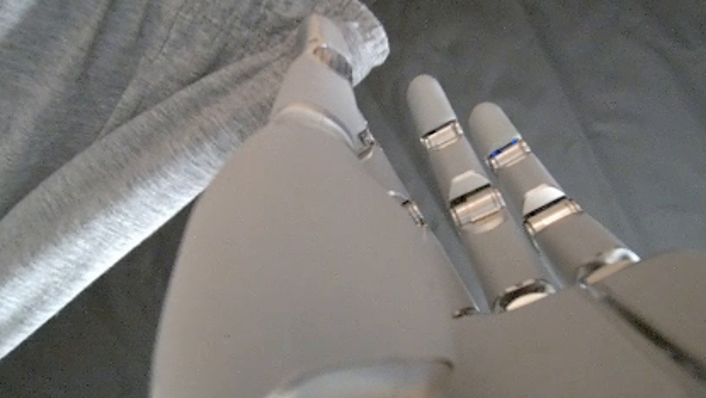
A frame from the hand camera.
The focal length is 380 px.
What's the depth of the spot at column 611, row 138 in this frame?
0.525 metres
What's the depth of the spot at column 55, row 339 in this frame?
0.621 metres
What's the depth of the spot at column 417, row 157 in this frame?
0.538 metres
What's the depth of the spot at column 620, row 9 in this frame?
0.496 metres
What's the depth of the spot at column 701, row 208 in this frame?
0.539 metres
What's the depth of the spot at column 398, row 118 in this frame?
0.528 metres
